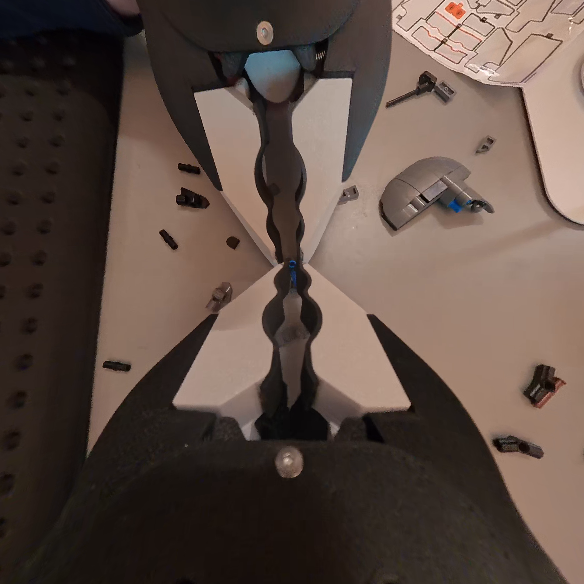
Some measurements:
### If you measured from the camera, would the dark studded plate at (47,252) or point (493,89) be closer?
the dark studded plate at (47,252)

### Distance of point (43,206) from camera < 90mm? Return a boolean.
false

### Point (410,266) is how far from the camera, in millimetres?
176mm

### is point (272,556) more distant from the lens than point (19,348)
Return a boolean.
false

### What's the depth of point (144,414) in this frame, in millimetres?
61mm

### camera to point (569,343) distance pls
Measure in millimetres.
163mm

